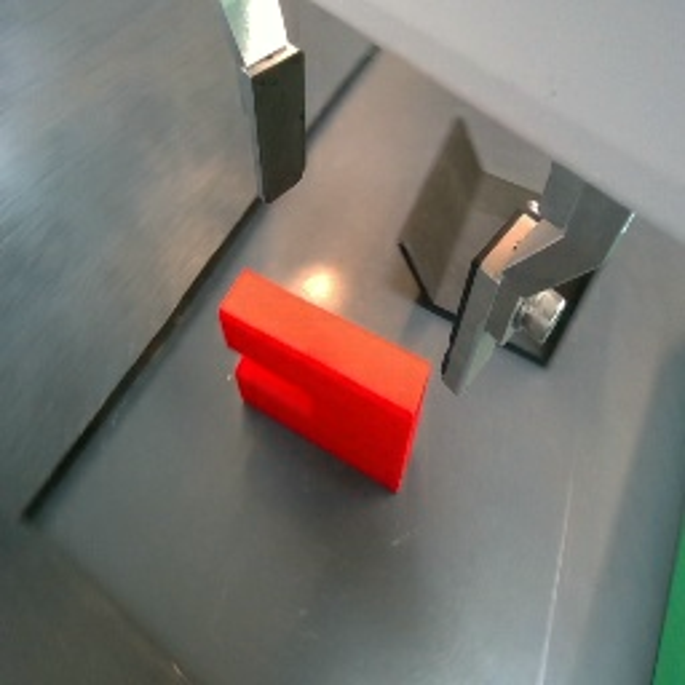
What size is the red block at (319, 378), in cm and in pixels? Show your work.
Real span ~ 10.1 cm
Endpoints: (223, 330), (414, 427)
Span in the image = sqrt((414 - 223)**2 + (427 - 330)**2) = 214 px
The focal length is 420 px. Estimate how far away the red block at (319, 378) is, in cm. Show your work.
Distance = focal length * real span / span in the image = 420 * 10.1 / 214 = 19.8 cm
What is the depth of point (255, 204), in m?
0.333
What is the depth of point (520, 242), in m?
0.105
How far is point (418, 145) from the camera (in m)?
0.368
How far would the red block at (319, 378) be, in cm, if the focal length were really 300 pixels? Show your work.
Distance = focal length * real span / span in the image = 300 * 10.1 / 214 = 14.2 cm
